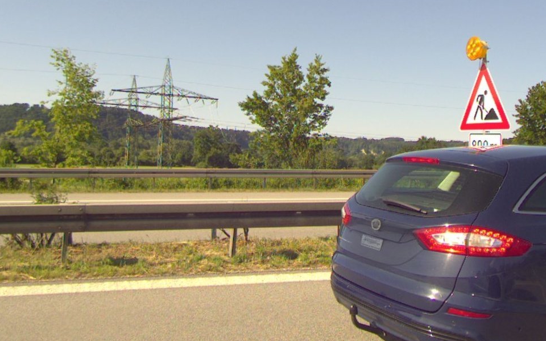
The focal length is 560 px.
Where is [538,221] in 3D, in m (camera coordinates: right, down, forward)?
(1.60, 0.30, 3.43)

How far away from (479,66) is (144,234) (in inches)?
247

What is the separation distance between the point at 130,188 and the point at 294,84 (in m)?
11.6

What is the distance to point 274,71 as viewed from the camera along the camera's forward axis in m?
27.7

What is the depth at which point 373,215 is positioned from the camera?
3815 mm

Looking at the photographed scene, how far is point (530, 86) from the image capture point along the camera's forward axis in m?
38.0

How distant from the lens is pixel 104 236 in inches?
383

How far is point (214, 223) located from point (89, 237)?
12.7 ft

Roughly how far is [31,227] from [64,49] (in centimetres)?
1913

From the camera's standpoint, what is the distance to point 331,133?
25.8 meters

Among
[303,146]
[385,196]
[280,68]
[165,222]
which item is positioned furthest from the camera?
[280,68]

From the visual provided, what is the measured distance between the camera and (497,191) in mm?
3442

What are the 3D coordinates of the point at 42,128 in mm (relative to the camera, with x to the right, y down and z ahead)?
(-9276, -1631, 22309)

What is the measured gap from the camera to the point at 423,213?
11.5ft

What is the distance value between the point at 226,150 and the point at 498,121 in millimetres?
21531

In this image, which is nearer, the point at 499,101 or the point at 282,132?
the point at 499,101

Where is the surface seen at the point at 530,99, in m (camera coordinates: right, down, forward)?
(16.92, -4.49, 36.82)

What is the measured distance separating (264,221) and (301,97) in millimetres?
19771

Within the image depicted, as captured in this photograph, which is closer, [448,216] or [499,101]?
[448,216]

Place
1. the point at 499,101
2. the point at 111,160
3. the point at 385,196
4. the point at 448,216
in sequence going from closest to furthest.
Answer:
the point at 448,216 < the point at 385,196 < the point at 499,101 < the point at 111,160

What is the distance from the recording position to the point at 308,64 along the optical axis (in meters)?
27.5

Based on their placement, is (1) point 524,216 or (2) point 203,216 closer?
(1) point 524,216

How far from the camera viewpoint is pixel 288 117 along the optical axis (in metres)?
29.4
